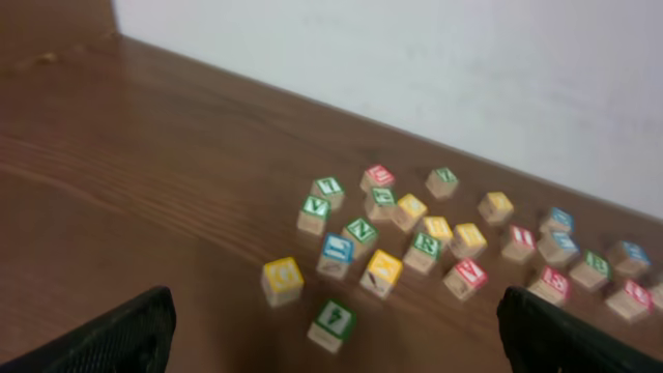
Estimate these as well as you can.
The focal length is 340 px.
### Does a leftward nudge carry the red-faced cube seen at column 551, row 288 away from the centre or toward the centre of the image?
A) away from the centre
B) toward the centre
B) toward the centre

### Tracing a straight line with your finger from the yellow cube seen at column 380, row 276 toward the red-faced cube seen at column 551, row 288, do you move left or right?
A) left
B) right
B) right

